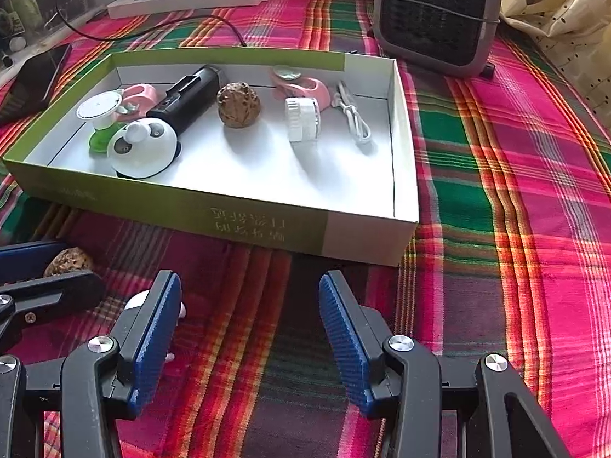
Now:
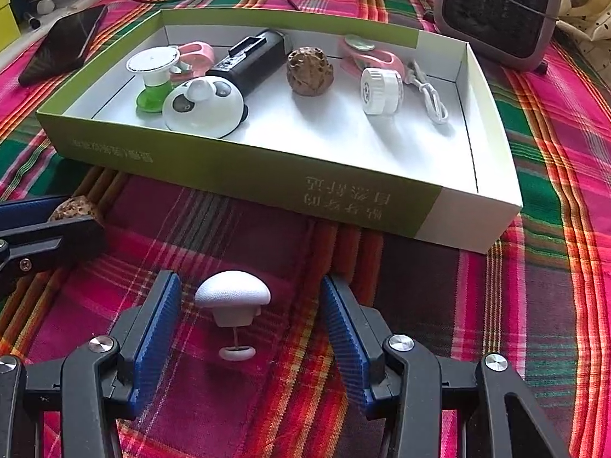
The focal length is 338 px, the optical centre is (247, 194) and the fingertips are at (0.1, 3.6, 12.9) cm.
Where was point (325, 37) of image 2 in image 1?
[257, 69]
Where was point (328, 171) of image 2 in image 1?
[228, 203]
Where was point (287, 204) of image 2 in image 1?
[206, 231]
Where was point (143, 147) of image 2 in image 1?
[88, 188]
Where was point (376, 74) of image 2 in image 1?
[293, 104]
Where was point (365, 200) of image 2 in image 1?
[265, 226]
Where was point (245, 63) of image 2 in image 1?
[179, 103]
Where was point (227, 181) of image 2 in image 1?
[155, 214]
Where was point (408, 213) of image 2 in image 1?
[309, 234]
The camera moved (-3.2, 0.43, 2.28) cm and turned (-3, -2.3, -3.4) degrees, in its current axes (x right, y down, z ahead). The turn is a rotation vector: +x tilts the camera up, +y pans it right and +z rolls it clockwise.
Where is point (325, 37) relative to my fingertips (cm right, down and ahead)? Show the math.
Same point in image 1: (257, 69)
Lens distortion: too large to triangulate
Depth ~ 21.8 cm
Right of the camera ~ 5.6 cm
Down from the camera ~ -11.2 cm
Offset = (right, down, depth) - fingertips = (5.6, -11.2, 21.8) - (0.1, 3.6, 12.9) = (5.5, -14.8, 8.9) cm
Between the fingers? no
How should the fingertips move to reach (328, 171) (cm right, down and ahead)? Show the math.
Same point in image 1: (228, 203)
Lens distortion: small
Corrected for the turn = (228, 203) rotated by (3, 2.3, 3.4) degrees = (242, 185)
Parallax in x = 242 - 328 = -86 px
Pixels from centre = 242 - 247 = -5 px
Depth = (focal length * move right - pixels from centre * move ahead) / parallax = (338 * (-3.2) - (-5) * 2.28) / (-86) = (-1081.6 - (-11.4)) / (-86) = -1070.2 / (-86) = 12.4 cm
Right of the camera = (x - centre x) * depth / focal length = (328 - 247) * 12.4 / 338 = 3.0 cm
Down from the camera = (y - centre y) * depth / focal length = (171 - 194) * 12.4 / 338 = -0.8 cm
Offset = (right, down, depth) - fingertips = (3.0, -0.8, 12.4) - (0.1, 3.6, 12.9) = (2.9, -4.4, -0.5) cm
Between the fingers? no
